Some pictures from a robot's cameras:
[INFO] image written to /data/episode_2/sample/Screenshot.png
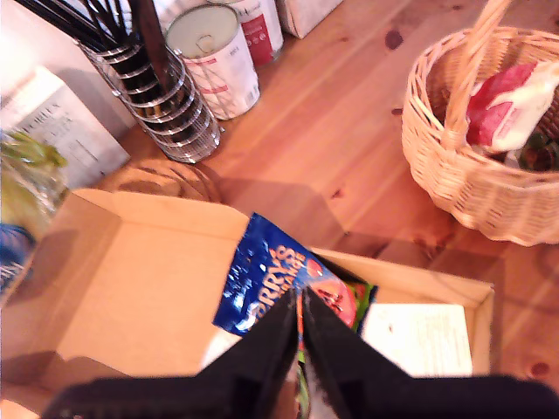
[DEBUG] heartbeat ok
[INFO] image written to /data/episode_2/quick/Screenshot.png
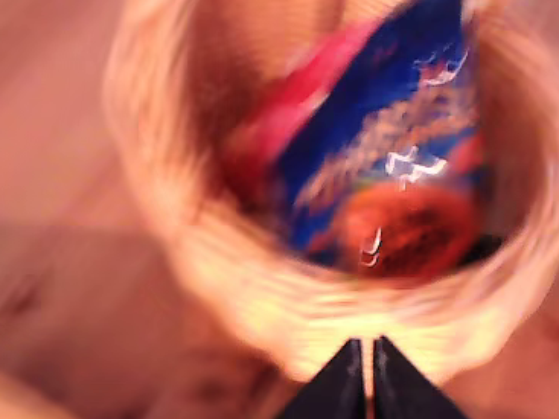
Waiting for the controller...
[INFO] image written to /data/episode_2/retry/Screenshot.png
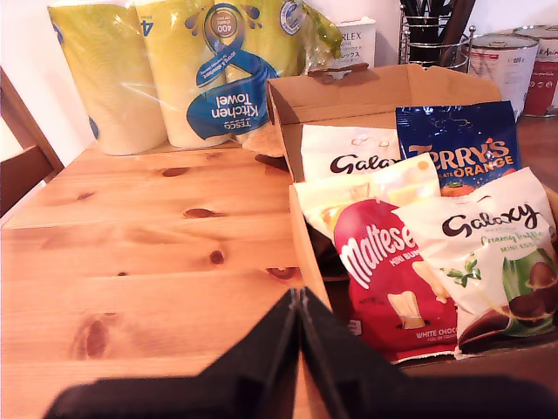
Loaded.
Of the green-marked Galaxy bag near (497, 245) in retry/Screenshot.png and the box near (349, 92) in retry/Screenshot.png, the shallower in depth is the green-marked Galaxy bag.
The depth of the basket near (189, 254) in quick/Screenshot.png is 27.8 cm.
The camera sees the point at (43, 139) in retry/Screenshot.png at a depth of 63.2 cm.
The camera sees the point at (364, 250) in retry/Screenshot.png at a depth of 26.5 cm.
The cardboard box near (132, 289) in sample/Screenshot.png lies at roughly 42.9 cm from the camera.
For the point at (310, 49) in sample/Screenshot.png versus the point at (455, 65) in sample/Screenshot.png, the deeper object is the point at (310, 49) in sample/Screenshot.png.
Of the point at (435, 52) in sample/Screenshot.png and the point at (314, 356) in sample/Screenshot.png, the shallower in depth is the point at (314, 356) in sample/Screenshot.png.
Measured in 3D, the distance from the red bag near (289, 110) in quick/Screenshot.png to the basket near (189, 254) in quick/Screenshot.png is 8.5 cm.
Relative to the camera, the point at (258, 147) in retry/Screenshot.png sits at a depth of 56.1 cm.
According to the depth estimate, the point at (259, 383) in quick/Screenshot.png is 35.0 cm from the camera.
